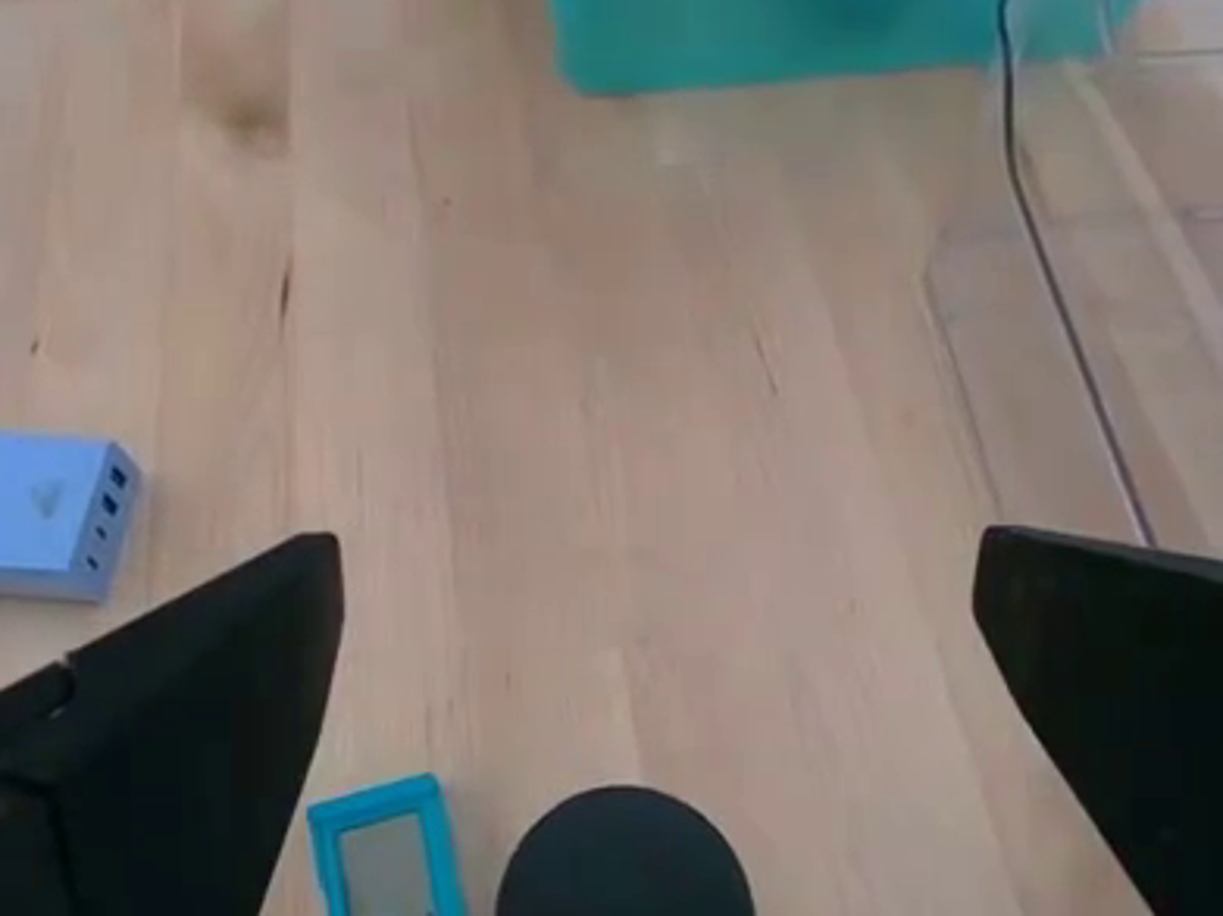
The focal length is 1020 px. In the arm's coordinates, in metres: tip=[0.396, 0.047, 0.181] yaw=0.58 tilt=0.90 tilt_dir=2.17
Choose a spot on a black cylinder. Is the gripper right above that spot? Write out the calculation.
Black cylinder: pixel (627, 883)
Where the gripper would land: (638, 842)
Error right in the image ≈ -0.005 m
Error up in the image ≈ -0.021 m
Image right, in the arm's axes = (cos(yaw), sin(yaw)) = (cos(0.58), sin(0.58)) = (0.836, 0.548)
Image up, in the arm's axes = (-sin(yaw), cos(yaw)) = (-0.548, 0.836)
Move = error right × image right + error up × image up = -0.005 × (0.836, 0.548) + (-0.021) × (-0.548, 0.836) = (0.007, -0.020) m
Target = tip + move = (0.396, 0.047) + (0.007, -0.020) = (0.403, 0.027) m
Distance to move = √(0.007² + (-0.020)²) = 0.021 m
Lined up (within 0.02 m)? 0.021 ≥ 0.02, so no
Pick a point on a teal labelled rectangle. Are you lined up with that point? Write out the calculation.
Teal labelled rectangle: pixel (386, 905)
Where the gripper would land: (638, 842)
Error right in the image ≈ -0.065 m
Error up in the image ≈ -0.017 m
Image right, in the arm's axes = (cos(yaw), sin(yaw)) = (cos(0.58), sin(0.58)) = (0.836, 0.548)
Image up, in the arm's axes = (-sin(yaw), cos(yaw)) = (-0.548, 0.836)
Move = error right × image right + error up × image up = -0.065 × (0.836, 0.548) + (-0.017) × (-0.548, 0.836) = (-0.045, -0.050) m
Target = tip + move = (0.396, 0.047) + (-0.045, -0.050) = (0.351, -0.003) m
Distance to move = √((-0.045)² + (-0.050)²) = 0.067 m
Lined up (within 0.02 m)? 0.067 ≥ 0.02, so no
